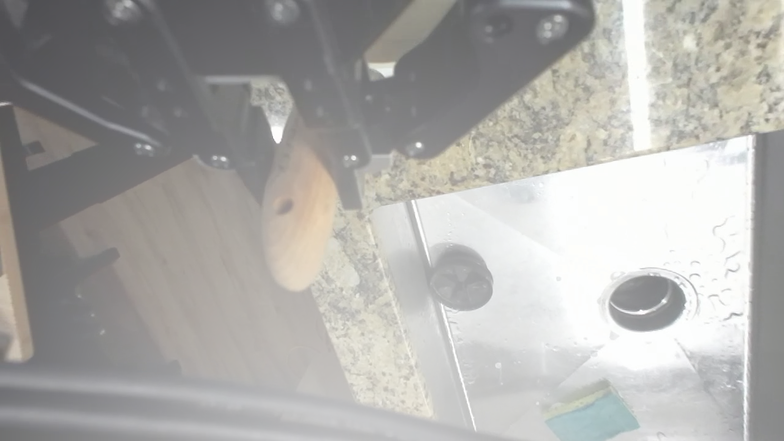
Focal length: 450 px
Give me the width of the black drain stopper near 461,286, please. 3.4 inches
